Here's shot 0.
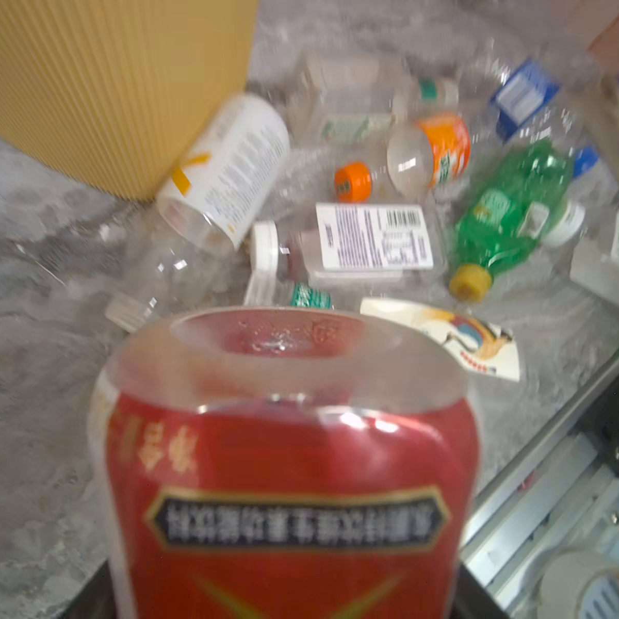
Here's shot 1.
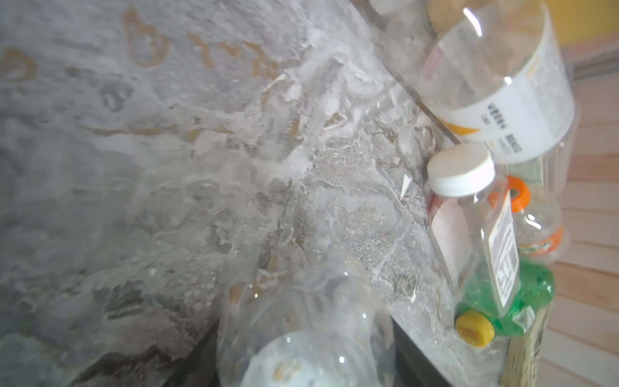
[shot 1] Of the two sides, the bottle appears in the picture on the right.
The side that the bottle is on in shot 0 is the left.
